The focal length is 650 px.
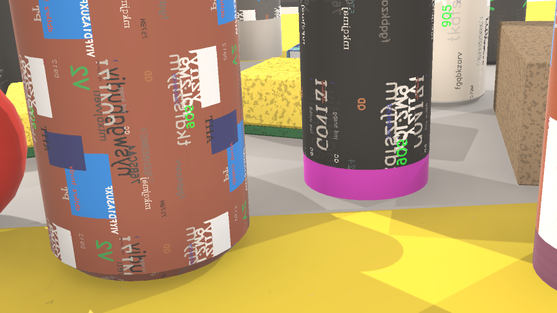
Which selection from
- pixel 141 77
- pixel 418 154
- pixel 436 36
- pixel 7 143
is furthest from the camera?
pixel 436 36

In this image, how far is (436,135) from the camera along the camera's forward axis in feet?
1.285

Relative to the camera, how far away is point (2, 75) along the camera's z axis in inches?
20.30

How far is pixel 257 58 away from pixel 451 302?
47.4cm

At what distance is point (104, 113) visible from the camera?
0.213m

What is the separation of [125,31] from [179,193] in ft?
0.190

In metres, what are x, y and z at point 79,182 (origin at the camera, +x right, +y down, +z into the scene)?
(-0.068, 0.009, 0.223)

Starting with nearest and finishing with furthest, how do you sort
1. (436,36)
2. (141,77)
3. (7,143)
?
(141,77) → (7,143) → (436,36)

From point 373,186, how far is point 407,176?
17 mm

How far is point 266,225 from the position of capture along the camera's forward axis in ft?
0.932

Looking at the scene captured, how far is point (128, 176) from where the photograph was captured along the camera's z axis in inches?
8.65

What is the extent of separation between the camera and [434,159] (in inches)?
13.85

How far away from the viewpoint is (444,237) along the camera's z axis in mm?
265

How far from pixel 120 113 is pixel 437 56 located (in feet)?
0.925

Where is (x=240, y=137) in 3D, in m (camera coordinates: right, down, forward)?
(-0.014, -0.007, 0.249)

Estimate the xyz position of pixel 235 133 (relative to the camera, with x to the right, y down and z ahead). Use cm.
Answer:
(-1.6, -0.9, 24.3)

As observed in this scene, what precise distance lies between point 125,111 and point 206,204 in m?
0.045

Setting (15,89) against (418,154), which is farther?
(15,89)

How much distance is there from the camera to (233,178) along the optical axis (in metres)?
0.244

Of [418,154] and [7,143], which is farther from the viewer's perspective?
[418,154]

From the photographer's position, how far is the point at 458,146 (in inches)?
14.61

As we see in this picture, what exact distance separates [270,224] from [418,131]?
81 mm
